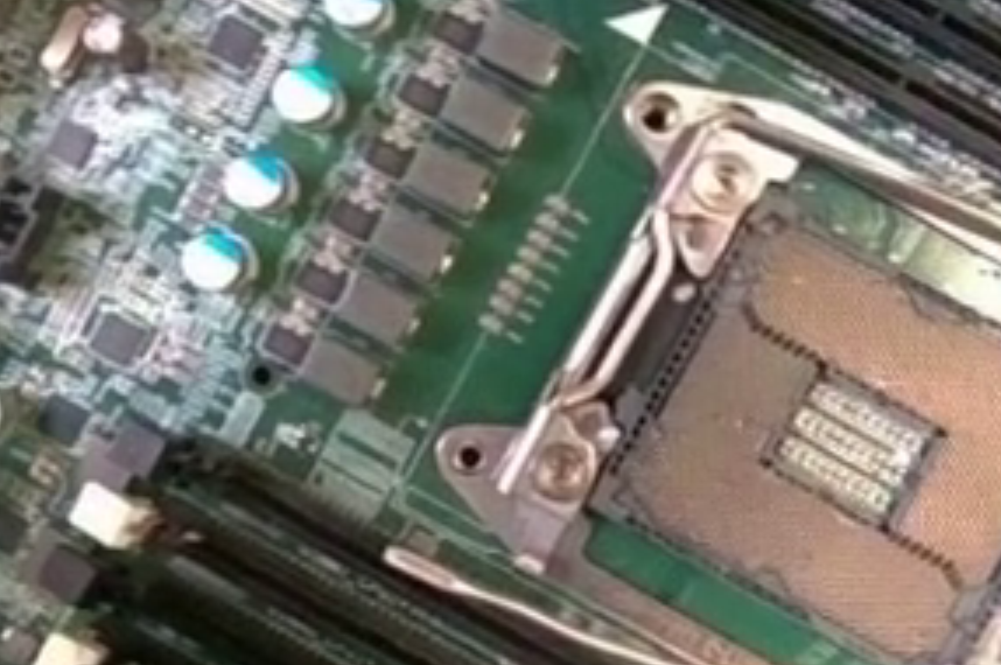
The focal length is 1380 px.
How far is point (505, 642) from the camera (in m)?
0.196
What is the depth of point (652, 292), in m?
0.194
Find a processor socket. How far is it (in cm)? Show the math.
Position in the image: (855, 421)
Endpoints: (769, 597), (930, 290)
Size in pixels = √((930 - 769)² + (597 - 290)²) = 347 px
True size ≈ 4.9 cm
Distance = focal length × true size / size in pixels = 1380 × 4.9 / 347 = 19.5 cm
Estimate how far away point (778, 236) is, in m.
0.194
